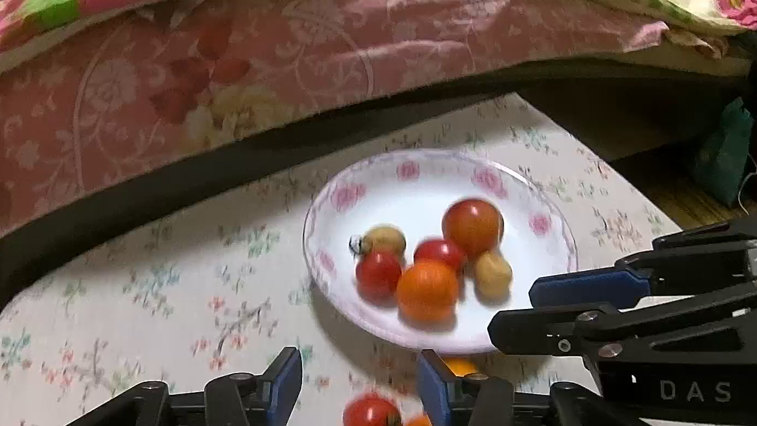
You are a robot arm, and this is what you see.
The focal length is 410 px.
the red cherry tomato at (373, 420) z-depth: 18.6 cm.
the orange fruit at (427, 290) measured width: 3.6 cm.
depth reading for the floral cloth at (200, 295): 26.6 cm.
